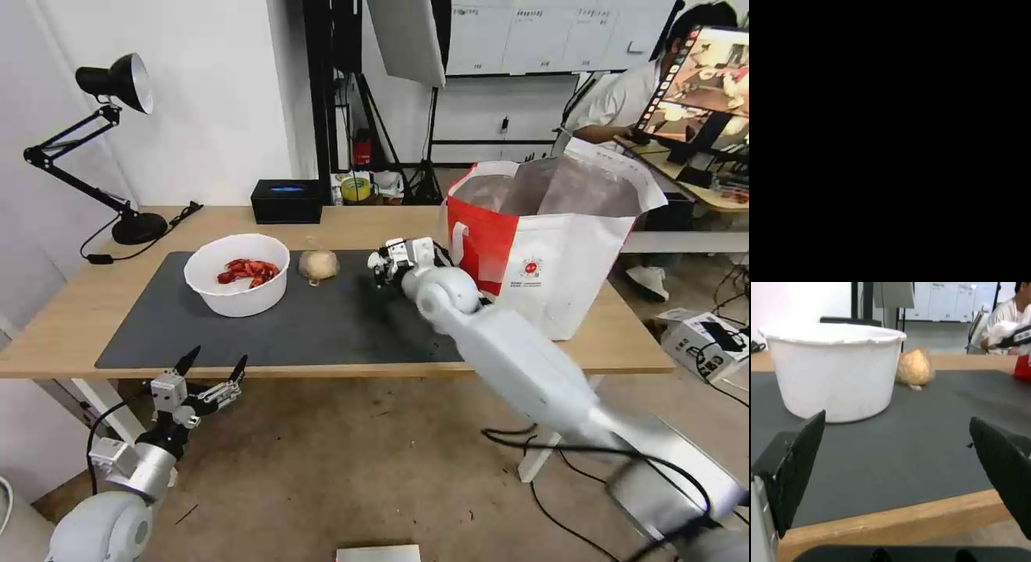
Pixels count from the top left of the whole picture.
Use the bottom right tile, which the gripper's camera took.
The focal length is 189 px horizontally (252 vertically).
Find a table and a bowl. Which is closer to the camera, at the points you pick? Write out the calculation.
Table: pixel (898, 522), depth ≈ 15.5 cm
Bowl: pixel (834, 371), depth ≈ 23.0 cm
Depths: 15.5 < 23.0
Answer: table
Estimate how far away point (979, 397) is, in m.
0.385
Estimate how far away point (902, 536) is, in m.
0.160
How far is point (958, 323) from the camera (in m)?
3.002
